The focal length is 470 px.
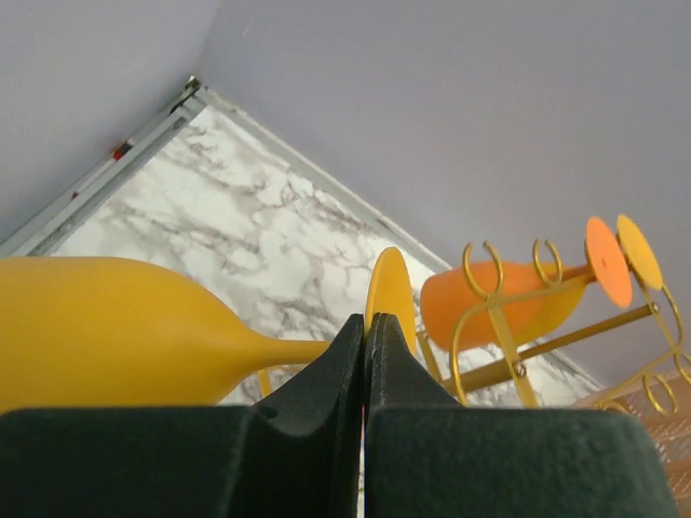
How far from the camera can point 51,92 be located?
391 millimetres

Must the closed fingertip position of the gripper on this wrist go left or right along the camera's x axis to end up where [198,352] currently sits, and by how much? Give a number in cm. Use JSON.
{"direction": "left", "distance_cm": 5.9}

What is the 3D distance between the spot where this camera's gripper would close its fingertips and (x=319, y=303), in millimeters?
469

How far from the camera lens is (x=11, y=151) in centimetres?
39.7

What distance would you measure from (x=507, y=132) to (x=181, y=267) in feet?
1.439

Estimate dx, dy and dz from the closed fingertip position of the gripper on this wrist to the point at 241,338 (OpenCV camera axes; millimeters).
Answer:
(-46, 8, 26)

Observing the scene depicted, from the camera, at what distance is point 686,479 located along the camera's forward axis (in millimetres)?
735

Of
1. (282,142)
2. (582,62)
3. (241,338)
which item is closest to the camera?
(241,338)

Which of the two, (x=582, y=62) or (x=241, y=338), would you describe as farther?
(x=582, y=62)

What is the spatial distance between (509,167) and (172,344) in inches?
22.63

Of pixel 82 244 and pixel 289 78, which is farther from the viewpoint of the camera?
pixel 289 78

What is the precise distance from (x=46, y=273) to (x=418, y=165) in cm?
56.9

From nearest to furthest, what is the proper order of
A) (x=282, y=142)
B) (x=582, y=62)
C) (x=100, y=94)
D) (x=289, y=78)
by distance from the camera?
(x=100, y=94) < (x=582, y=62) < (x=289, y=78) < (x=282, y=142)

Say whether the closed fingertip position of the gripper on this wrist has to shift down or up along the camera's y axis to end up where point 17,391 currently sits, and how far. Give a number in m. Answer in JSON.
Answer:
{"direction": "down", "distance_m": 0.023}

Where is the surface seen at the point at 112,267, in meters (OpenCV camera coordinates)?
(-0.085, 0.003, 0.181)

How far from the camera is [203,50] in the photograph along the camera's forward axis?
668 millimetres

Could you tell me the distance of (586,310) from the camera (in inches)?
30.79

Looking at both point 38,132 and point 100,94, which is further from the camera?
point 100,94

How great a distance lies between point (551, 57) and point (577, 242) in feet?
0.955

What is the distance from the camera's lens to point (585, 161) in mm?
592

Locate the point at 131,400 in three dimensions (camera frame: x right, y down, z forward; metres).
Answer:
(-0.072, 0.048, 0.166)

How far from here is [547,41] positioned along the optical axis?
510mm

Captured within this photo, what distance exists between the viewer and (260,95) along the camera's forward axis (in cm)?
69.0

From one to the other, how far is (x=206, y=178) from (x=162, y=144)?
0.218 ft

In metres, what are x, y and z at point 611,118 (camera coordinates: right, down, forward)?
(0.327, -0.173, 0.542)

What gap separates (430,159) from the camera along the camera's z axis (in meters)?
0.670

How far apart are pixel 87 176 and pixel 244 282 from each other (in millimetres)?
209
